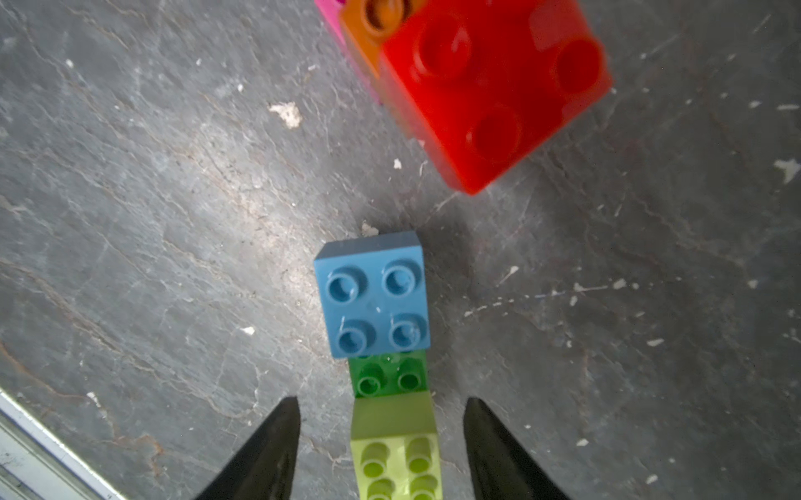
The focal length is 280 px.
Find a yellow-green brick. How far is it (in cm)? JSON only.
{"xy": [393, 426], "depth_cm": 10.4}
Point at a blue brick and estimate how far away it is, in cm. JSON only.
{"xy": [371, 275], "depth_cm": 8.3}
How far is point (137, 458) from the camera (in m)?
0.153
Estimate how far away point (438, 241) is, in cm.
11.9
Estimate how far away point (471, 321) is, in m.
0.130
